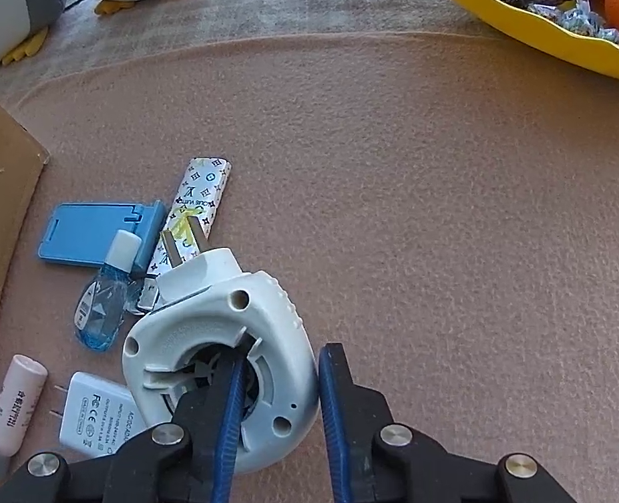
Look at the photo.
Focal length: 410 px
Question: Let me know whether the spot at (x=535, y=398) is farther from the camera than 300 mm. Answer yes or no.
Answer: No.

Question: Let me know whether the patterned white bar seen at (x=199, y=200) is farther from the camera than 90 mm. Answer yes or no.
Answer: Yes.

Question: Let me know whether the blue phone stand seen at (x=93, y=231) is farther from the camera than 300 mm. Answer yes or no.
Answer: No.

